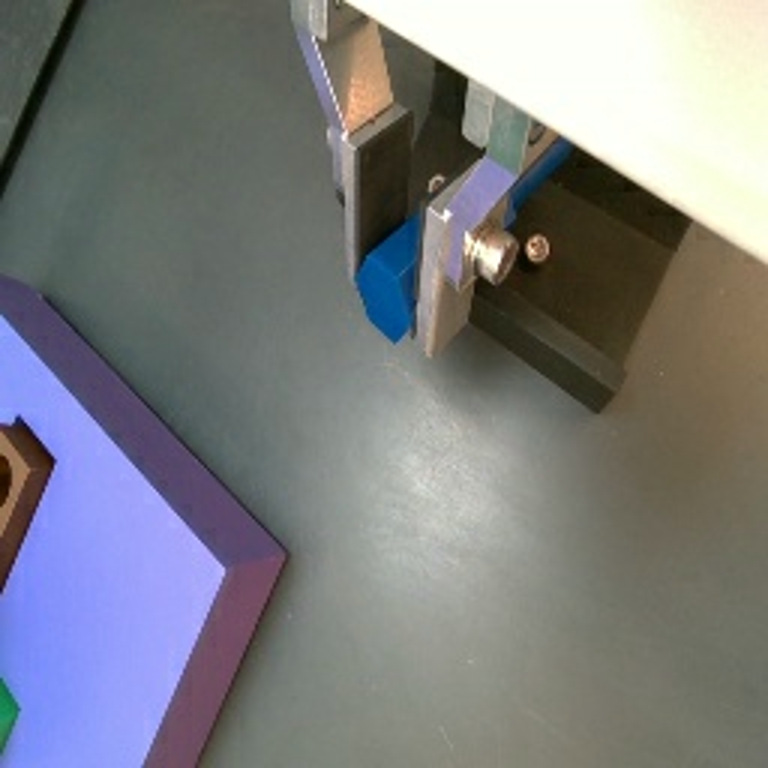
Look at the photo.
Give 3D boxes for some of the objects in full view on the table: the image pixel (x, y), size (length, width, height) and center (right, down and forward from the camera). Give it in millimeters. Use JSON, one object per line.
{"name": "black plastic part", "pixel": [577, 316], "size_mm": [65, 60, 48], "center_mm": [75, -33, 185]}

